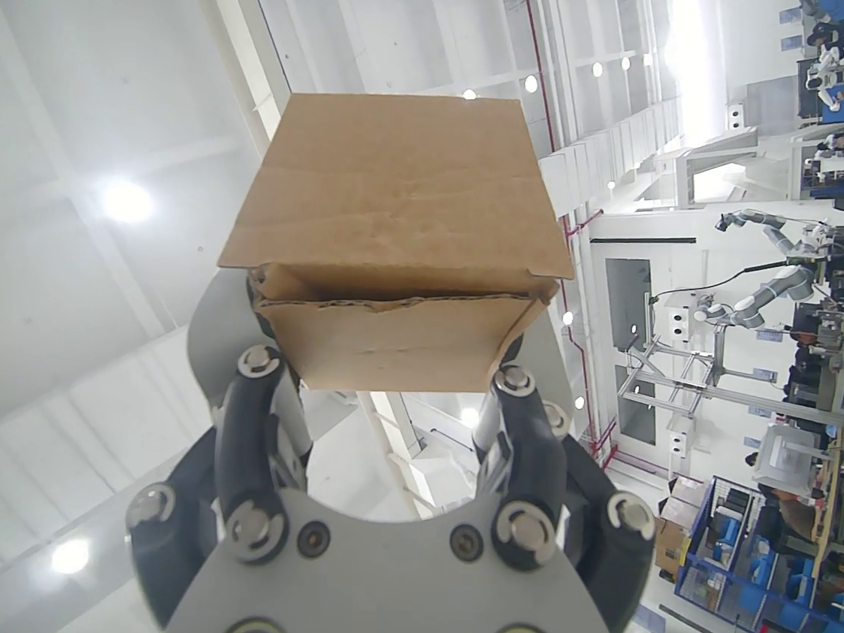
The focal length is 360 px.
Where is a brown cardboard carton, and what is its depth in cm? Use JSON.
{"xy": [398, 239], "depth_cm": 8.9}
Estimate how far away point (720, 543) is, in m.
3.911
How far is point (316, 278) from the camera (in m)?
0.090
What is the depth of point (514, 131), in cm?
10.7
